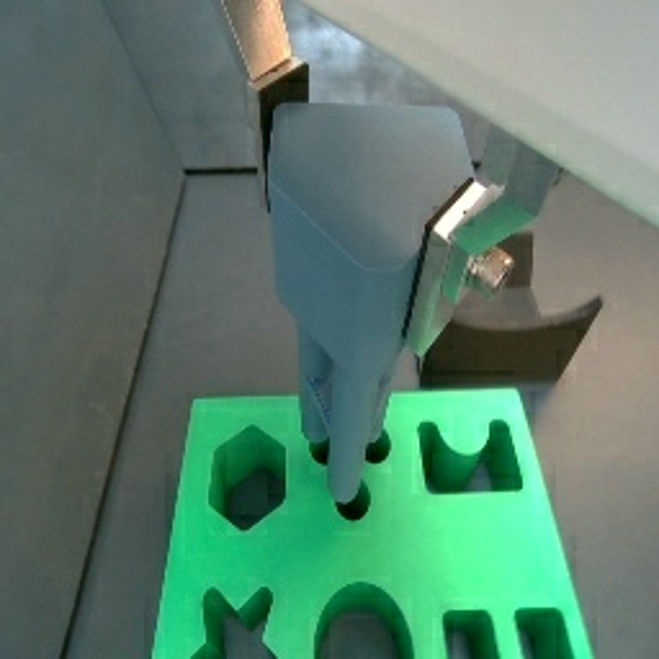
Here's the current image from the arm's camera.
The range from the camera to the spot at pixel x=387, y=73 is 45 cm.
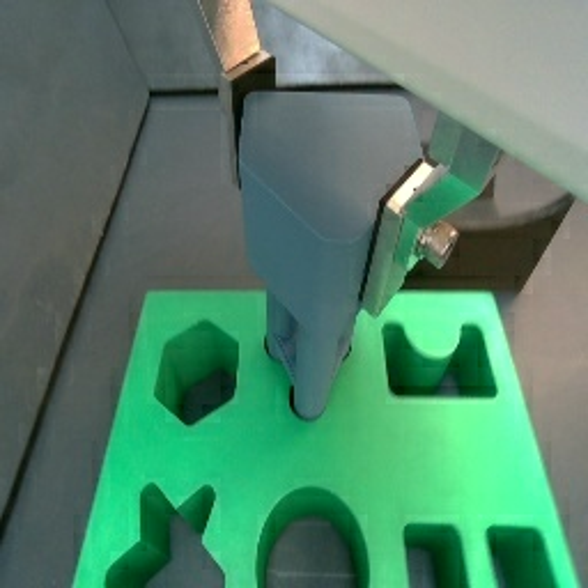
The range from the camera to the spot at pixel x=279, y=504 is 18 cm.
